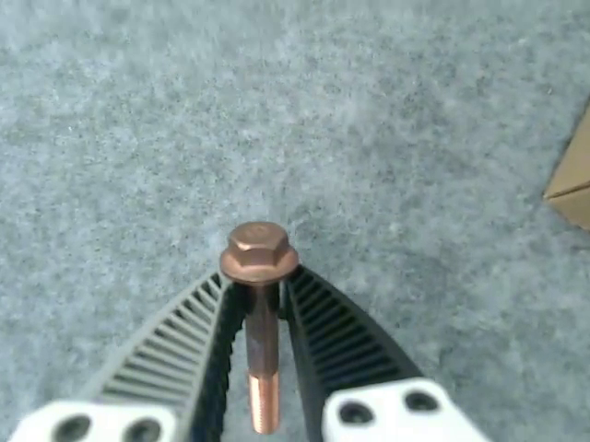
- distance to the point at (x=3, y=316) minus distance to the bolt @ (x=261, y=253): 28 mm
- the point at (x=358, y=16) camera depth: 177 mm
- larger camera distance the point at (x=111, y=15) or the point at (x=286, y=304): The point at (x=111, y=15)
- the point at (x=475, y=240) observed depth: 157 mm
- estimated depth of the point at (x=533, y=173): 166 mm
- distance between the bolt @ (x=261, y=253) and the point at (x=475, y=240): 90 mm
